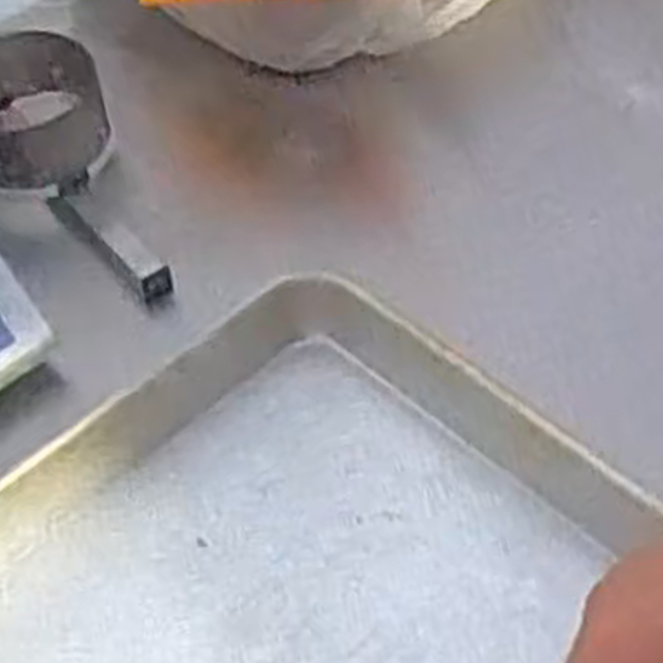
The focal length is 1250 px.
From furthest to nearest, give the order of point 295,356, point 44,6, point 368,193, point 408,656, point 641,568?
point 44,6 > point 368,193 > point 295,356 > point 408,656 > point 641,568

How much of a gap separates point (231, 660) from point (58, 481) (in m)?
0.130

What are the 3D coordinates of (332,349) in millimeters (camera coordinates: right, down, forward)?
(1, 10, 713)

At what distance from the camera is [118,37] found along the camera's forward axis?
100.8 cm

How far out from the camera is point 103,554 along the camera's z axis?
63.9cm

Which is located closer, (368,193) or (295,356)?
(295,356)

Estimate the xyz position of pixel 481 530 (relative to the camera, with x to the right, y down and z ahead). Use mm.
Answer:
(78, 102, 647)

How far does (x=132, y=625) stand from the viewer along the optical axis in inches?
24.34

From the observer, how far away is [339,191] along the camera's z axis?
84.1cm

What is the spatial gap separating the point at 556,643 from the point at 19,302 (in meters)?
0.343

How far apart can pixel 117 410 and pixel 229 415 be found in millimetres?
63

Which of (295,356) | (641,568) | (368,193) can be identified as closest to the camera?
(641,568)

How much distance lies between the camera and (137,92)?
84.2cm

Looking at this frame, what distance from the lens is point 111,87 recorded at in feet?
2.752

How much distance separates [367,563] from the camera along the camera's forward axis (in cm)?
63.7

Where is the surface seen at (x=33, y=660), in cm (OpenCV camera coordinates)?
(-14.3, 15.8, 60.8)

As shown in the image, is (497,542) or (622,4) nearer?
(497,542)

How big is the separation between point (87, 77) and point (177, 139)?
74mm

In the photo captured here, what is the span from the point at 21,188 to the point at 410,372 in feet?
0.929

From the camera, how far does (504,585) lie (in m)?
0.629

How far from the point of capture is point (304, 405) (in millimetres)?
695

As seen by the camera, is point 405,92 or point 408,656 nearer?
point 408,656
